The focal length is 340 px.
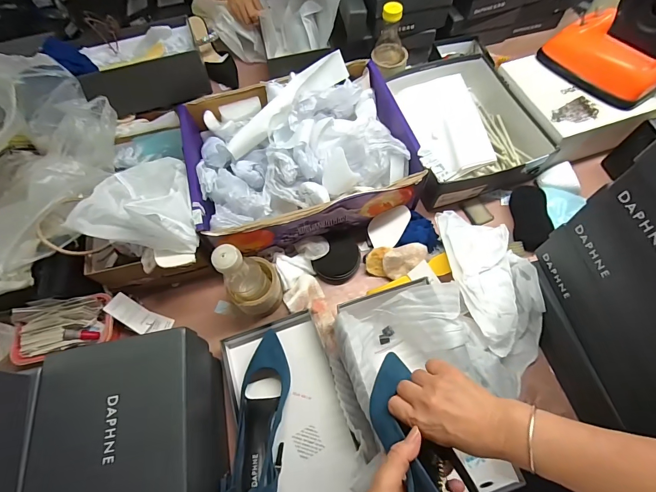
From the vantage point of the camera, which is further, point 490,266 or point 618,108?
point 618,108

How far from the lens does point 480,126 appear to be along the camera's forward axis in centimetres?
73.0

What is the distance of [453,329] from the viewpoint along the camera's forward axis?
1.664 ft

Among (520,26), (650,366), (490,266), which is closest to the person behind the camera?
(650,366)

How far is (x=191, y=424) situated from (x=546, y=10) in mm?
1185

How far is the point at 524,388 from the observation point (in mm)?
556

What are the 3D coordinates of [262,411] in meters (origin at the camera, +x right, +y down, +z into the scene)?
(-0.104, 0.264, 0.546)

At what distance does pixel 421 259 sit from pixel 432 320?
5.42 inches

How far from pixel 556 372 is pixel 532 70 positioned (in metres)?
0.600

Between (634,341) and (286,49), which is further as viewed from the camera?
(286,49)

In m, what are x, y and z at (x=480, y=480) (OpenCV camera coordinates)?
(0.217, 0.335, 0.488)

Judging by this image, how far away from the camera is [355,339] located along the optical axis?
1.686 feet

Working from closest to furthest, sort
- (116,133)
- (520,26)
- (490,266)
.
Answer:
(490,266), (116,133), (520,26)

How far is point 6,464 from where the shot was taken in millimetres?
367

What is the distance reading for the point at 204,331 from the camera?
62.7 centimetres

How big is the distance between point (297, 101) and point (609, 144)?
62.6cm

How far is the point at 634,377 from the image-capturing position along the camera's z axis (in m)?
0.417

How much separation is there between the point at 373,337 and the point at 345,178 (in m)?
0.289

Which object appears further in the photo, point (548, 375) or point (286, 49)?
point (286, 49)

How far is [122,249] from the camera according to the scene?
1.853ft

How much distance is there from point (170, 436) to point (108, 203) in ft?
1.185

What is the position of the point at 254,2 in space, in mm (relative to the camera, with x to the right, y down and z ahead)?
(-186, -619, 869)

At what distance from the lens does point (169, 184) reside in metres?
0.603
